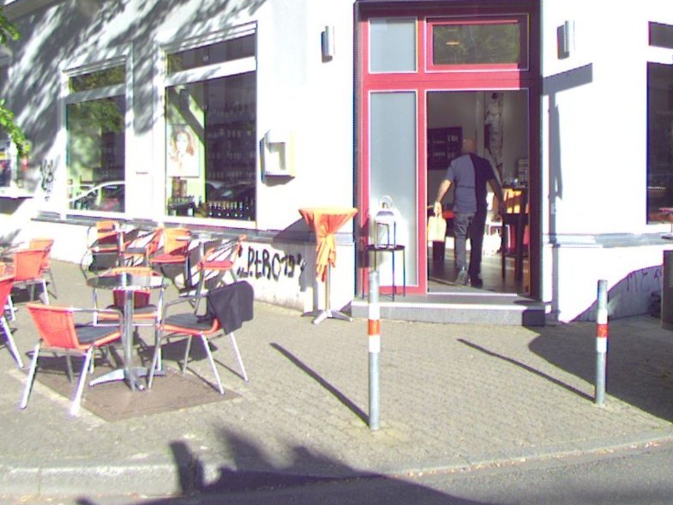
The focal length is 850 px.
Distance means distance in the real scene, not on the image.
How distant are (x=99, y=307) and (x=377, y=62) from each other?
4.30 meters

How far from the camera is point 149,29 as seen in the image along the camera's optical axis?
11.7m

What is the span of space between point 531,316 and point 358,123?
261 cm

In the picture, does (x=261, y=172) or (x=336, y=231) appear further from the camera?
(x=261, y=172)

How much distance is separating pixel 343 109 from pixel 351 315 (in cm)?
210

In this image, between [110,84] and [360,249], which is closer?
[360,249]

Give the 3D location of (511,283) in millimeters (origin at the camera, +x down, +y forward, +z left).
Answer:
(335, 9956, -2028)

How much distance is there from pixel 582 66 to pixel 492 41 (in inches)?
130

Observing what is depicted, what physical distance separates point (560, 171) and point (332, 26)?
9.00 feet

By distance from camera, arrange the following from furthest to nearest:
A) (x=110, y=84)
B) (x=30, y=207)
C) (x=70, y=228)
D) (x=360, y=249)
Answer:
(x=30, y=207) > (x=70, y=228) > (x=110, y=84) > (x=360, y=249)

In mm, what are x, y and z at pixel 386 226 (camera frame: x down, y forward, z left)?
(-273, 9218, -542)

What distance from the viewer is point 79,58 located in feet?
44.5

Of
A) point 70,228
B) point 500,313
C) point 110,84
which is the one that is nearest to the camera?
point 500,313

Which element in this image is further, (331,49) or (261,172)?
(261,172)

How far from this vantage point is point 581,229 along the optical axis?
28.6ft

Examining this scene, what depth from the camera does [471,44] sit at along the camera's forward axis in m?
12.0

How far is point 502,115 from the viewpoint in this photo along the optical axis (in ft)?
48.2

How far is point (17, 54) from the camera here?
1583cm

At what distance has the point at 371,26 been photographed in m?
9.20

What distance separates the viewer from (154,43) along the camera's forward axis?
11614mm

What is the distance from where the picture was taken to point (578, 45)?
27.9ft

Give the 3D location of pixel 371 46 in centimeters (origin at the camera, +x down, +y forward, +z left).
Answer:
(-217, 918, -39)

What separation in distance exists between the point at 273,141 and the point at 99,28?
499 centimetres
